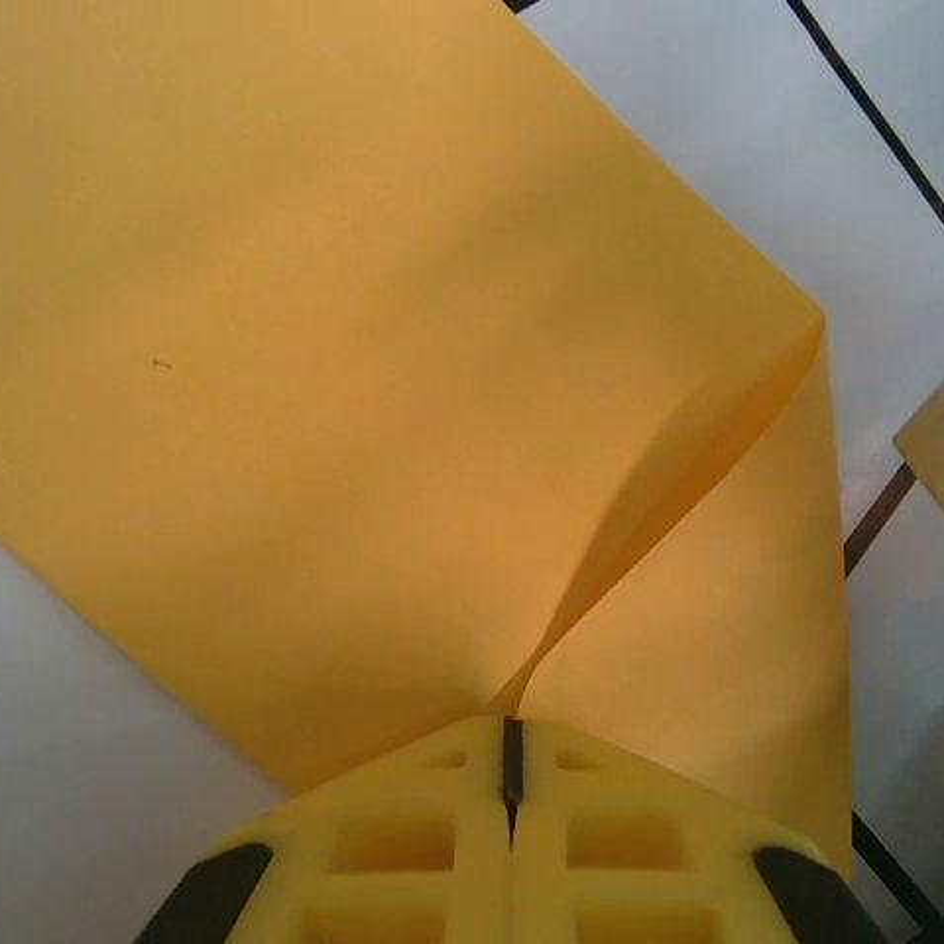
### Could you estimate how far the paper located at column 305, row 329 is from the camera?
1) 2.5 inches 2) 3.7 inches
2

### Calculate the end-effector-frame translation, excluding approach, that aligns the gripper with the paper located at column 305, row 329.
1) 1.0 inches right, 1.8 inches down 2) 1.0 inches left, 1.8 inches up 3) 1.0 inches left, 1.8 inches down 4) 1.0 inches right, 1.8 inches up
2

